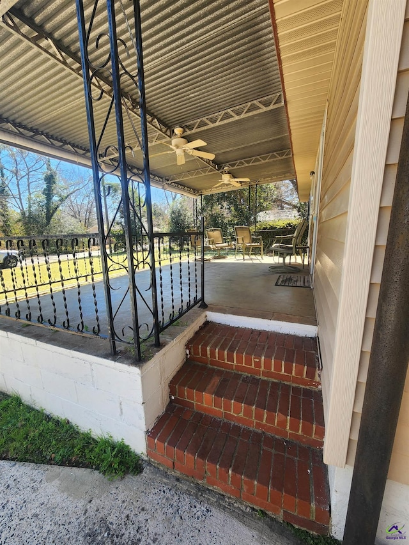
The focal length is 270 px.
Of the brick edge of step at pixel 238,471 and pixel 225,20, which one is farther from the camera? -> Pixel 225,20.
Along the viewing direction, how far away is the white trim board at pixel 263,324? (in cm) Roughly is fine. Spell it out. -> Two hundred forty-six centimetres.
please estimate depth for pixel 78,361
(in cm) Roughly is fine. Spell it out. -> Two hundred five centimetres.
